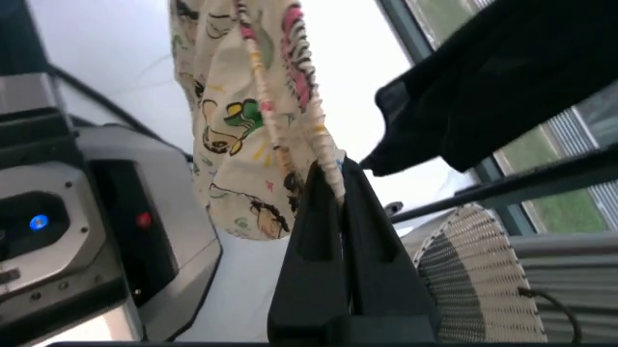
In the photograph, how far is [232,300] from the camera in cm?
79.7

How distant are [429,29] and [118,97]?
4.034 feet

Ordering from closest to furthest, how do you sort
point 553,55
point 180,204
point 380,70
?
point 553,55 < point 180,204 < point 380,70

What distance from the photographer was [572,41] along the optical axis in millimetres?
451

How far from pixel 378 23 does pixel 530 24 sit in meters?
1.04

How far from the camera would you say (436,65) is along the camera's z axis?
65.5 cm

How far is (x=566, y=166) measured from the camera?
631 mm

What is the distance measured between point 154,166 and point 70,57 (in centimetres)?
38.0

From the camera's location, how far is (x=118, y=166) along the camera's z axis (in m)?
0.65

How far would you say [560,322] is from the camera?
3.854 ft

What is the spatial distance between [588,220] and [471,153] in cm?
106.3

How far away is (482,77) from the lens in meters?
0.55

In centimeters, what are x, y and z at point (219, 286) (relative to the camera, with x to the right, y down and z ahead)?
(-22.2, 28.9, 79.2)

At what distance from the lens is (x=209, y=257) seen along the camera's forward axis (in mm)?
666

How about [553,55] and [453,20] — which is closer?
[553,55]

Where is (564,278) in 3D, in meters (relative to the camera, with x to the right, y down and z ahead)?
(0.934, 0.380, 1.115)

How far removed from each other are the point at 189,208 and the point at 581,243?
125.1 cm

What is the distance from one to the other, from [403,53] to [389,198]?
28.48 inches

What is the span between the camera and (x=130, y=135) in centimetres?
66.9

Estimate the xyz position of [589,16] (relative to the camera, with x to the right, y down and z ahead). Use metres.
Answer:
(0.406, -0.226, 0.443)

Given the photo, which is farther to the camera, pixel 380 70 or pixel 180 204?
pixel 380 70

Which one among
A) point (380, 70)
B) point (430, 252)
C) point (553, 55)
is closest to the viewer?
point (553, 55)
